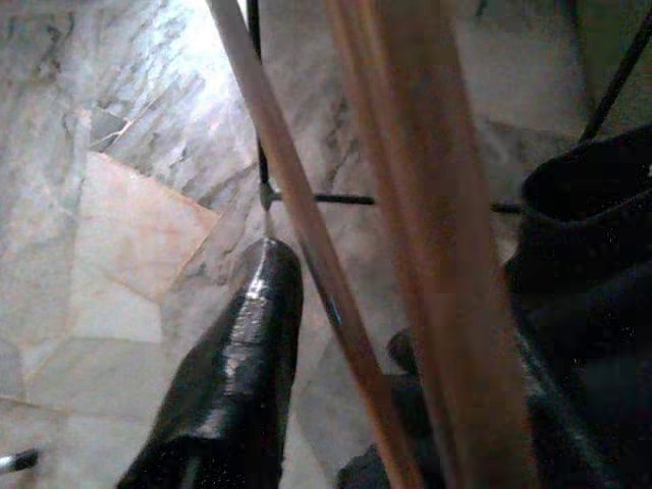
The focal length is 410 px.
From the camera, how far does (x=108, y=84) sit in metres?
0.942

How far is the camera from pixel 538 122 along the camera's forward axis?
905 mm

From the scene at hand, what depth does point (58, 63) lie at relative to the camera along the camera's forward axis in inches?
37.85

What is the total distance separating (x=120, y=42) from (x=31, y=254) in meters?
0.552

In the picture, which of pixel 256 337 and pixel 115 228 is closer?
pixel 256 337

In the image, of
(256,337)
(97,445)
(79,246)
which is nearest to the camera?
(256,337)

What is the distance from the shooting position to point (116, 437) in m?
0.655

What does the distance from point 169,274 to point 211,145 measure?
11.56 inches

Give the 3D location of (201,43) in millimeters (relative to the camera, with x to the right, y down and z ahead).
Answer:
(-300, -480, 997)

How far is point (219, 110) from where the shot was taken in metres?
0.917

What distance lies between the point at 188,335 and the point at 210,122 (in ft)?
1.514

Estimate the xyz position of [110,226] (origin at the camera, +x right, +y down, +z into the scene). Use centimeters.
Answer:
(-41.8, -2.9, 80.3)

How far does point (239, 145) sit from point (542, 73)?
0.719 m

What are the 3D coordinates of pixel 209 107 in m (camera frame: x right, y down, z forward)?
(-0.258, -0.299, 0.919)

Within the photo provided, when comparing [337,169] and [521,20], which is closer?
[337,169]

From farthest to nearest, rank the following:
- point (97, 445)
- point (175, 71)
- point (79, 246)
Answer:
1. point (175, 71)
2. point (79, 246)
3. point (97, 445)

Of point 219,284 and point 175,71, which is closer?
point 219,284

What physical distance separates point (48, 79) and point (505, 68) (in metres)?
1.057

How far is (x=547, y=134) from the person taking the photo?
2.931 ft

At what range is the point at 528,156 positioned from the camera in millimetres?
873

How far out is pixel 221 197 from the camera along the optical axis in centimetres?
83.0

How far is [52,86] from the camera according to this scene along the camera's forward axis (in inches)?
36.85

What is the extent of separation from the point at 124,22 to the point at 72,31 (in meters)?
0.122
